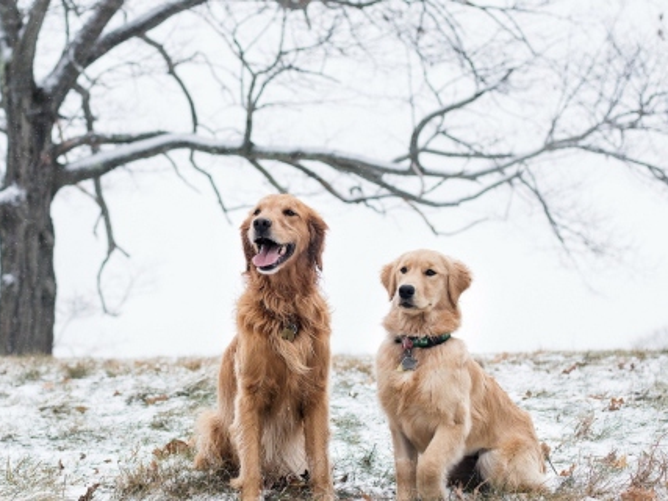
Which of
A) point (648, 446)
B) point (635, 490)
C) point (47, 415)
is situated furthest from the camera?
point (47, 415)

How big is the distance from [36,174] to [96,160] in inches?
32.5

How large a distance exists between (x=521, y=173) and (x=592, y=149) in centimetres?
98

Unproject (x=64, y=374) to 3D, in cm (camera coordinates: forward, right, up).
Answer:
(839, -255, -118)

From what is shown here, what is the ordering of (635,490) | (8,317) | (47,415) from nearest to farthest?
(635,490), (47,415), (8,317)

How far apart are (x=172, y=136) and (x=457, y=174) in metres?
3.98

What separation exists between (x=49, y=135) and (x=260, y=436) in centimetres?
919

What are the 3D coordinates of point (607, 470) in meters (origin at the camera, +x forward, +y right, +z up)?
(4.78, 1.46, -1.17)

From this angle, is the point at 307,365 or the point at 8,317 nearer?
the point at 307,365

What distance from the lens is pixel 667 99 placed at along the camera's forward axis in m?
11.4

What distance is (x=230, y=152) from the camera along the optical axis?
1210 cm

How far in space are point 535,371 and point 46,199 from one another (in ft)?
24.3

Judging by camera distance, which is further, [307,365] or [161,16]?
[161,16]

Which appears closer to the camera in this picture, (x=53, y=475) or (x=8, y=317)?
(x=53, y=475)

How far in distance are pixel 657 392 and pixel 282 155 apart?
652 centimetres

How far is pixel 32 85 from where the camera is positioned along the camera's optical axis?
41.2 feet

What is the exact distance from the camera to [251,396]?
4494 mm

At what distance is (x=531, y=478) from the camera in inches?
175

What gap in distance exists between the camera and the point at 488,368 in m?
8.43

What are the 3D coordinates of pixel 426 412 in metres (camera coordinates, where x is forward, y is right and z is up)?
(4.33, 0.45, -0.79)

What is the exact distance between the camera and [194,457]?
5.21m

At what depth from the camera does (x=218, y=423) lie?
4970 millimetres

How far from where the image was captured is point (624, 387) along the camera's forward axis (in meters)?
7.27
